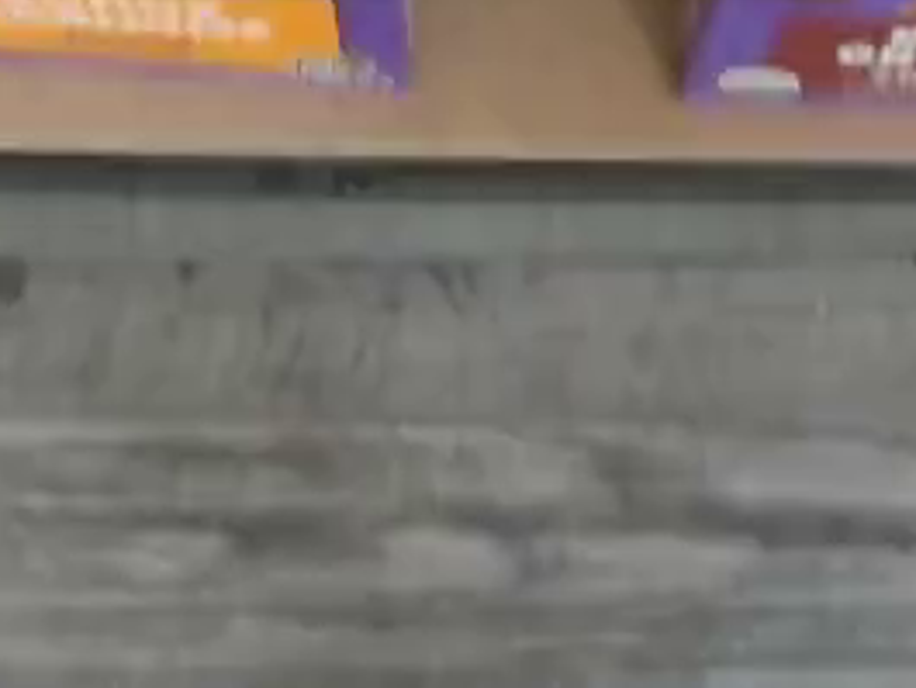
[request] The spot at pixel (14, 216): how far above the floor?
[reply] 0.0 cm.
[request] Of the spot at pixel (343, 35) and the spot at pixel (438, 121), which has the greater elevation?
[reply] The spot at pixel (343, 35).
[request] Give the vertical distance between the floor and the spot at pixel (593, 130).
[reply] 6.7 cm.
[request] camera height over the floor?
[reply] 61.9 cm.
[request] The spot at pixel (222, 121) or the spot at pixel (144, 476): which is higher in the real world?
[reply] The spot at pixel (222, 121).
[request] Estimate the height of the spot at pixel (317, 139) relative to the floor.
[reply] 6.6 cm.
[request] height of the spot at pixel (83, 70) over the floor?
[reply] 7.5 cm.
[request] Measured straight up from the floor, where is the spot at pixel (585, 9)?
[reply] 6.8 cm.
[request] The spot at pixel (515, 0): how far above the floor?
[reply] 6.8 cm.
